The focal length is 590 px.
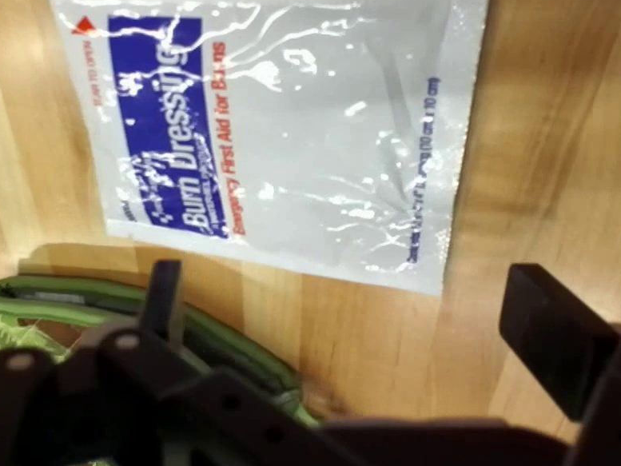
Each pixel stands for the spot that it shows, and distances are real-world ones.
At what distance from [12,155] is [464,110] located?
0.624ft

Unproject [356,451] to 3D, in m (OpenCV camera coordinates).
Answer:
(0.007, 0.032, 0.089)

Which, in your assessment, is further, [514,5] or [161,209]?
[161,209]

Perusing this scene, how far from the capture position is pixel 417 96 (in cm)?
17.9

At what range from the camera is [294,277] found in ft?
0.778

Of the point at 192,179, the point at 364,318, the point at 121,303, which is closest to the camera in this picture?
the point at 192,179

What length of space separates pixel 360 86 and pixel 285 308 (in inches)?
4.11

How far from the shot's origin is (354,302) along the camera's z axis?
0.235 meters

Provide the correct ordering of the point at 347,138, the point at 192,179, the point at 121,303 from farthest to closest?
1. the point at 121,303
2. the point at 192,179
3. the point at 347,138

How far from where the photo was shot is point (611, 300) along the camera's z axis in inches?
7.90

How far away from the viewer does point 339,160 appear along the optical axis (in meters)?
0.197

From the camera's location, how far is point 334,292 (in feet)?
0.772

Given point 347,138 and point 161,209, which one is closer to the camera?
point 347,138

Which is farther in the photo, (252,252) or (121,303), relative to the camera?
(121,303)

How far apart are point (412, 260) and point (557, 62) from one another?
0.079 m

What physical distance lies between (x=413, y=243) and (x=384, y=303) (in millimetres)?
33

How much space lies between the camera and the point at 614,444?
0.291 ft

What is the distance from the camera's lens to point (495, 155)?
0.604 feet

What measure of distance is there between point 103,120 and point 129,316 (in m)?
0.091

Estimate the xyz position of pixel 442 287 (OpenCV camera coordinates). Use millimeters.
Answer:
(46, 19, 217)

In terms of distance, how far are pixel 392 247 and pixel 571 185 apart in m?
0.059

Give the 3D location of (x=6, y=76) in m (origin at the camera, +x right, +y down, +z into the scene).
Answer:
(-0.122, -0.063, 0.222)

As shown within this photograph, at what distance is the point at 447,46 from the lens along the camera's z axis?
6.61 inches
